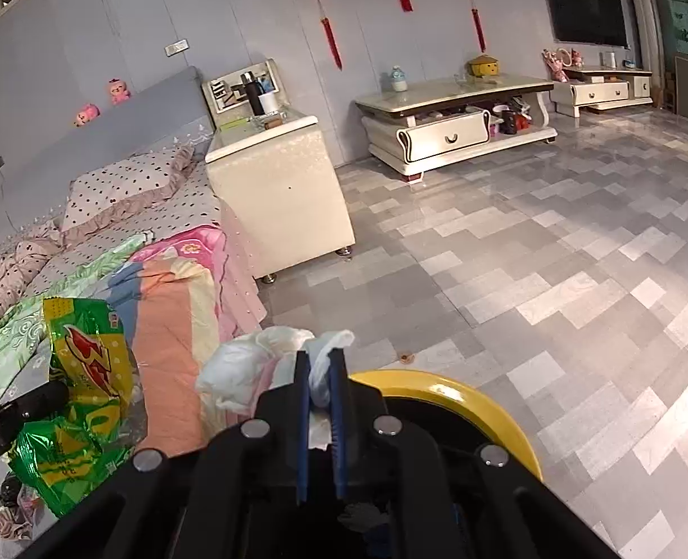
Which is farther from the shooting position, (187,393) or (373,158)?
(373,158)

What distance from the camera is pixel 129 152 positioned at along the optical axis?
65.50 inches

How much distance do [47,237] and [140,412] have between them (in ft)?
6.452

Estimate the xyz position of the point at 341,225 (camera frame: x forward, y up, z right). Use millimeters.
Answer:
(1409, 221, -10)

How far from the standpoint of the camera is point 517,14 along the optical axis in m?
2.071

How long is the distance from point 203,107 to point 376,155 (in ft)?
3.916

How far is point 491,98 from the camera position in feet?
5.868

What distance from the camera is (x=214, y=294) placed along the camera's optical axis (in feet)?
2.009

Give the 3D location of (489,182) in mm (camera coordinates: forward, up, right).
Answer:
(1751, 533, 814)

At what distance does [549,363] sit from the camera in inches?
32.73

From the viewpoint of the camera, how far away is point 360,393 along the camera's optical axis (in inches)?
3.99

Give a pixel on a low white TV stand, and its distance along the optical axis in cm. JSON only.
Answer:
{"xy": [456, 116], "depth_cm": 180.2}

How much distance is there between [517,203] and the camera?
1.513 m

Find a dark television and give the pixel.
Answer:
(584, 5)

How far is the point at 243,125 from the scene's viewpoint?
1.604 m

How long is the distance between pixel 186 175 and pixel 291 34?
48.81 inches

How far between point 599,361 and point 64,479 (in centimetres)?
110.8

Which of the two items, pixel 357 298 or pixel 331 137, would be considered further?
pixel 331 137

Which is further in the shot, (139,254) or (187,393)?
(139,254)
